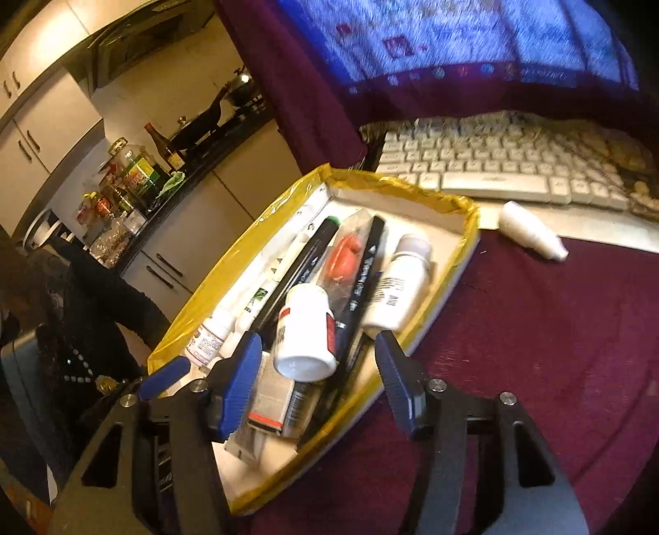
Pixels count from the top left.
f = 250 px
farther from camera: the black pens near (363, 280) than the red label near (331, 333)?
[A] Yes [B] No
A
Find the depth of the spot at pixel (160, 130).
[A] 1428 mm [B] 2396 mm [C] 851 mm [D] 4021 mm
C
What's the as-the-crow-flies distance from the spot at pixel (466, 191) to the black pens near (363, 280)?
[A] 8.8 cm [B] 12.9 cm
B
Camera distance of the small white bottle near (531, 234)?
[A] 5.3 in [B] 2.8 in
A
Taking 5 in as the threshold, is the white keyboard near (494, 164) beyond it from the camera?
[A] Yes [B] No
A
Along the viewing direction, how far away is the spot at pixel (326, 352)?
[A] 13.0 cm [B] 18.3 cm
A
